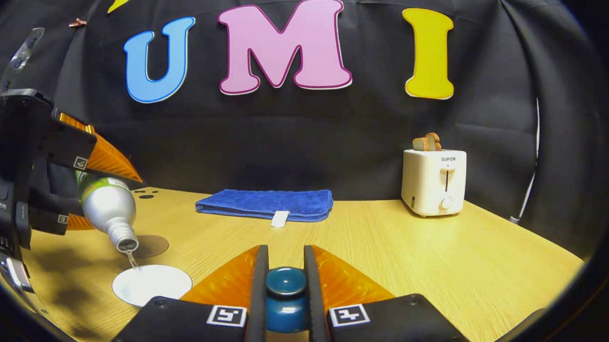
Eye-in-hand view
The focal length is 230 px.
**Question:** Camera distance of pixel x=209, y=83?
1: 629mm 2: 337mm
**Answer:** 1

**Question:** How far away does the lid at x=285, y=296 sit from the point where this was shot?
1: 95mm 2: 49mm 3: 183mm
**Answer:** 1

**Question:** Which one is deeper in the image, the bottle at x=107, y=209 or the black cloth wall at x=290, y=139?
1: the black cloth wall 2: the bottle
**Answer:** 1

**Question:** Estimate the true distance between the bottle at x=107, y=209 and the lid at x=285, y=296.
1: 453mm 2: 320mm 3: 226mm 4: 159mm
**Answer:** 3

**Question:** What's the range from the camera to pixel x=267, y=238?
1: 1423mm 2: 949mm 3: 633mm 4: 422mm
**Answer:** 4

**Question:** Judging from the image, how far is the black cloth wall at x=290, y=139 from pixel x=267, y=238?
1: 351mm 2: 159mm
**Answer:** 1

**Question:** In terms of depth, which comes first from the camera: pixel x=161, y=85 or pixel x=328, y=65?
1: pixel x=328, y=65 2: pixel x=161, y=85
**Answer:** 1

